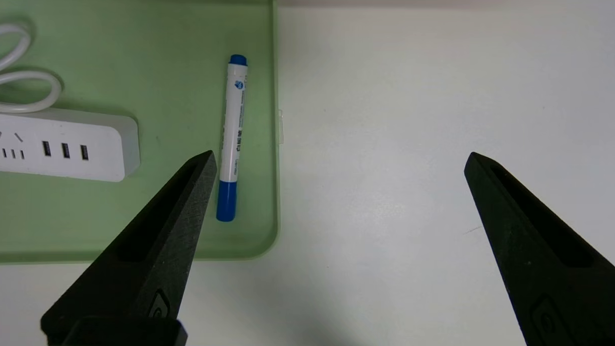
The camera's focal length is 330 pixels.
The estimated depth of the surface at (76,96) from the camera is 28.1 cm.
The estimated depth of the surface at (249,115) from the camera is 29.2 cm.
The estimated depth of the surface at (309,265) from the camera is 33.3 cm.
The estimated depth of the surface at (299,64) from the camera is 28.6 cm.
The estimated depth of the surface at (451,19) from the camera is 28.3 cm.
